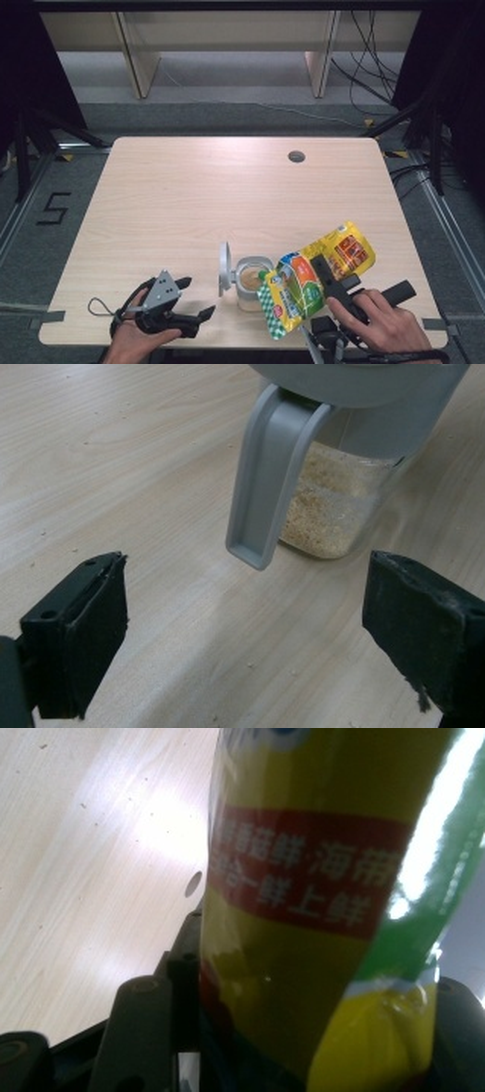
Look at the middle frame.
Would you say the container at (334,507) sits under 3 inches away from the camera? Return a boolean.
false
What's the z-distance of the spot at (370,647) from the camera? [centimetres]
About 15.8 centimetres from the camera.
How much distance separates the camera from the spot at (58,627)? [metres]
About 0.061 metres from the camera.
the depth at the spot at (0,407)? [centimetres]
Depth: 25.5 centimetres.
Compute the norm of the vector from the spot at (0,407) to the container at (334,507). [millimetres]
My estimate is 277 millimetres.
